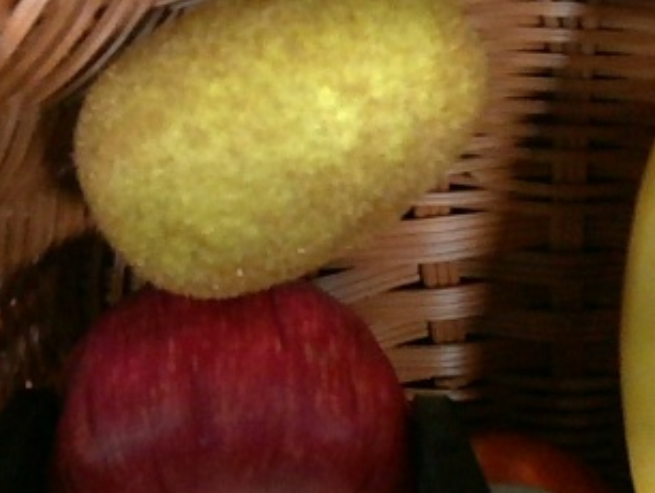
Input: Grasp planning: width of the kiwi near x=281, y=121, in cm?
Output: 4.2
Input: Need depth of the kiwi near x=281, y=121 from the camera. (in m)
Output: 0.113
